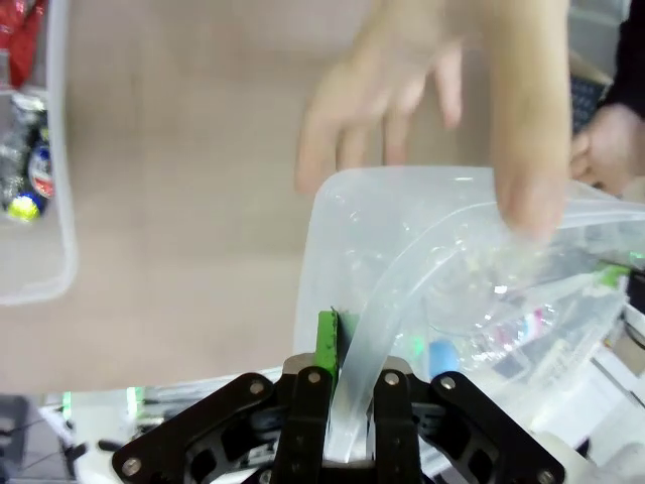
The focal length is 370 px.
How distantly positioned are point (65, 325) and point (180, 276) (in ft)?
0.580

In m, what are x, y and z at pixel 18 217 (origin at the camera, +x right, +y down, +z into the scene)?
(-0.273, -0.027, 0.246)

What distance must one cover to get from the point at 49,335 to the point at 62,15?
382 millimetres

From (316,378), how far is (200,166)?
0.993 feet

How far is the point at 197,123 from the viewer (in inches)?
12.92

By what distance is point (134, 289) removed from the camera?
398mm

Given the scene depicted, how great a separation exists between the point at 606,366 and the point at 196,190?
1.924 m

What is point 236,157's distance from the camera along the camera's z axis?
0.365 metres

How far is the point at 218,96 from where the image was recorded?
322 mm

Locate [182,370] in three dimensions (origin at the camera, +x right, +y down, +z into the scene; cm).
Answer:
(-20.9, 18.4, 49.9)

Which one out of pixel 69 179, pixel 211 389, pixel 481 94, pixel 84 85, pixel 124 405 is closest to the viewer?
pixel 84 85

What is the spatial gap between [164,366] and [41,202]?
1.016 ft

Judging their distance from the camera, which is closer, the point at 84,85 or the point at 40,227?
the point at 84,85

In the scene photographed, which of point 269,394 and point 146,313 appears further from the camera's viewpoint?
point 146,313

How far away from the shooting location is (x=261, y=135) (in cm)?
36.2

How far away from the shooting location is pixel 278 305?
19.64 inches

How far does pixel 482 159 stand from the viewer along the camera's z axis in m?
0.500

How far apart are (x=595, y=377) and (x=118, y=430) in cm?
198.7

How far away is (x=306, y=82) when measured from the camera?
34.8 cm

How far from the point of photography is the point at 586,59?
1.543ft

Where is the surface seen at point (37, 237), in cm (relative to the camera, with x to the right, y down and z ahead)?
(-30.9, -1.1, 31.2)

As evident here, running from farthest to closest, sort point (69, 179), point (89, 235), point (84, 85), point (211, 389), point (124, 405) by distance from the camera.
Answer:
point (211, 389) → point (124, 405) → point (89, 235) → point (69, 179) → point (84, 85)

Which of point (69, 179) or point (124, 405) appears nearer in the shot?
point (69, 179)
